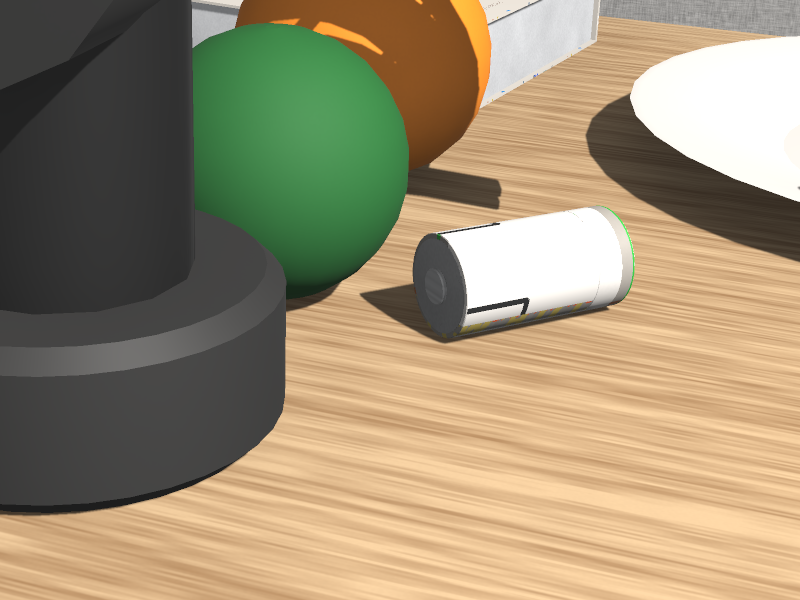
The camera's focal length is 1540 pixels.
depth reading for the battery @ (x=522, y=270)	371 mm
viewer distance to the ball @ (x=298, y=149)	355 mm
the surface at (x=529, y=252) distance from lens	373 mm
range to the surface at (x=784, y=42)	606 mm
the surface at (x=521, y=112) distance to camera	565 mm
